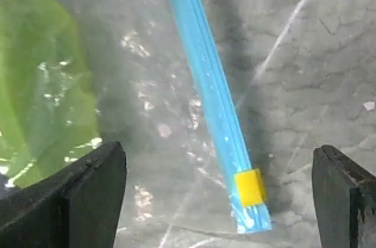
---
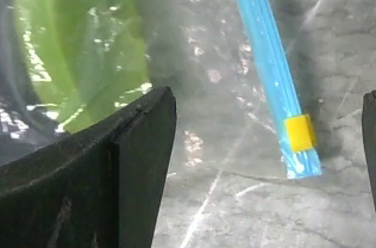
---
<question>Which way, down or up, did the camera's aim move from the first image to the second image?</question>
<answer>down</answer>
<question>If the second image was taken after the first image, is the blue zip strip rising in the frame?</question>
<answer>yes</answer>
